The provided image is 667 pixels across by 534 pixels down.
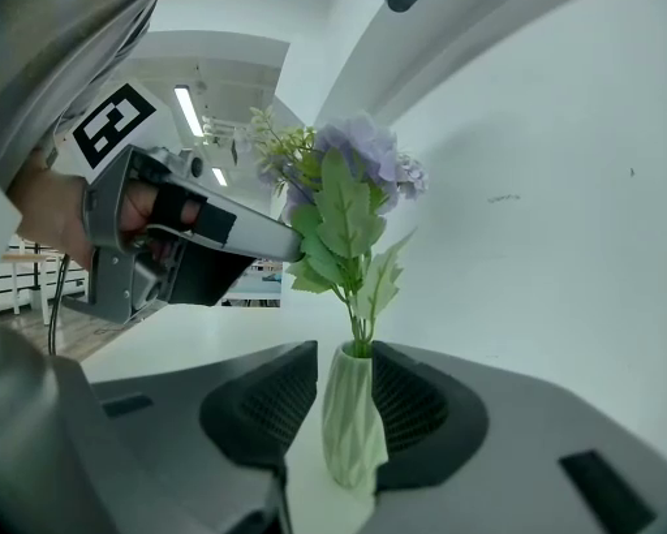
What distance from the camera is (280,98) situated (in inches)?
24.63

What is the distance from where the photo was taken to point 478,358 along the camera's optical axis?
0.813ft

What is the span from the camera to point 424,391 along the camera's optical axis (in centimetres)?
6.7

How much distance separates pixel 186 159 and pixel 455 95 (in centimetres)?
45.5

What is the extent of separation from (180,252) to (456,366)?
0.181m

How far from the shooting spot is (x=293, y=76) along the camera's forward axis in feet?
1.810

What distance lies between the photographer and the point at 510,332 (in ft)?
0.687

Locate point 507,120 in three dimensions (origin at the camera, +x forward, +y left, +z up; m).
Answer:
(0.185, -0.262, 0.218)

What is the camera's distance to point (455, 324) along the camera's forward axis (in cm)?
29.7

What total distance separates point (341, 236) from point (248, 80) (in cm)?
228.7

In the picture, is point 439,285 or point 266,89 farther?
point 266,89

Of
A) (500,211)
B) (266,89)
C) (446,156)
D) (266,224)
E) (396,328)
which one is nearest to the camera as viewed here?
(266,224)

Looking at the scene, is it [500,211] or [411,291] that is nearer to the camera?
[500,211]

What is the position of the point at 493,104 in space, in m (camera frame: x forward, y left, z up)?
(0.199, -0.258, 0.261)

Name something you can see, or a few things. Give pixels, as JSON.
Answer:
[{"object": "pale green vase", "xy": [352, 433]}]

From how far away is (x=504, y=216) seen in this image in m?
0.218

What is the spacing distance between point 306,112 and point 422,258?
0.709 meters

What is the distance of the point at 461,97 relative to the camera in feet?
0.814
